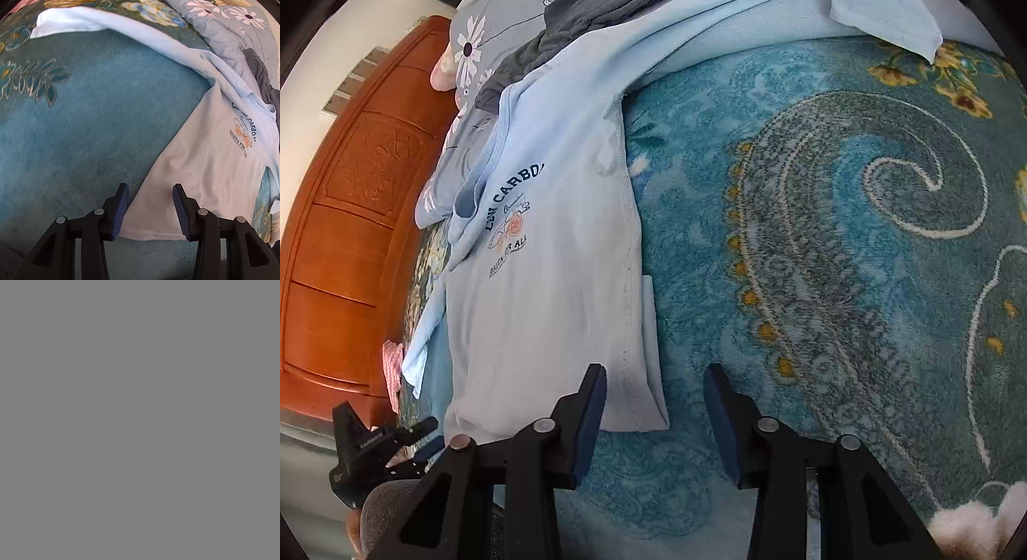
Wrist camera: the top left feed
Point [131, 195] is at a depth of 5.3 in.
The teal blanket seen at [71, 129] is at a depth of 4.9 in.
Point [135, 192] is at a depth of 5.3 in.
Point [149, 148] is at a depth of 6.0 in.
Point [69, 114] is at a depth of 4.9 in.
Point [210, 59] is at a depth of 8.9 in.
